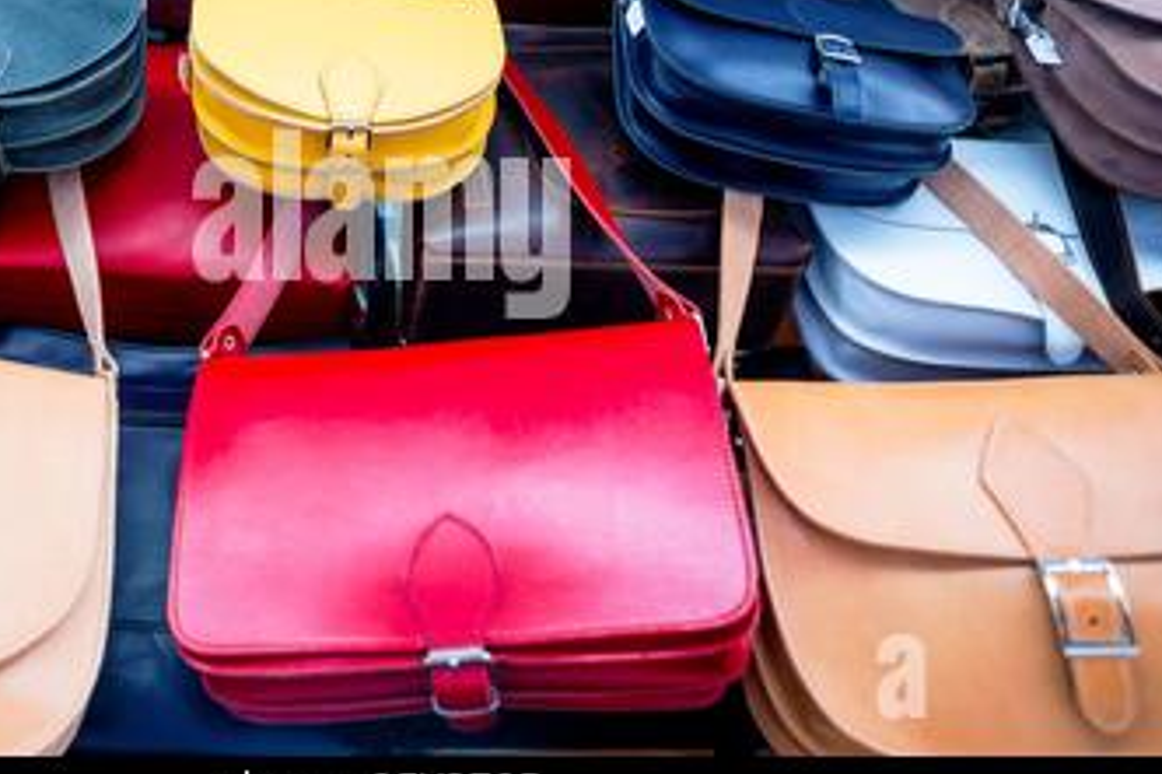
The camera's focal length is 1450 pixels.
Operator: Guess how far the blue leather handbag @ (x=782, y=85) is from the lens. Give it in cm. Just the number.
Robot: 86.8
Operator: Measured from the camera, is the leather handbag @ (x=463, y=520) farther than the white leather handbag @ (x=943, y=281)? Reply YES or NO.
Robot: NO.
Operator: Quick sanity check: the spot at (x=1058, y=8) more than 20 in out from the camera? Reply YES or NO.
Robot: YES.
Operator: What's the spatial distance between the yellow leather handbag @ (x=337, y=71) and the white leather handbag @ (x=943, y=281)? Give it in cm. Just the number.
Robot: 39.1
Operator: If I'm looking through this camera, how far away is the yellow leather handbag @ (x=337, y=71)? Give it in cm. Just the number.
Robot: 84.0
